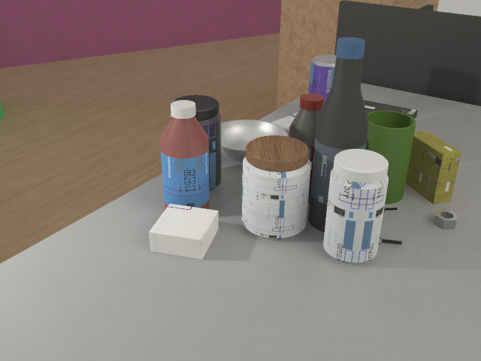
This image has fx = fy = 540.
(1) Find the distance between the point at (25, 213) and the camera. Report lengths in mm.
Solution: 2143 millimetres
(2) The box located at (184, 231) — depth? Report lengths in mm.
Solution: 621 millimetres
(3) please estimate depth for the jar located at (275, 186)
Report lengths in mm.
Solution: 618 millimetres
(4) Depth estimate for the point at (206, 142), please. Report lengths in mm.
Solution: 667 millimetres
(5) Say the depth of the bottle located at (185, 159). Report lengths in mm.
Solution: 657 millimetres
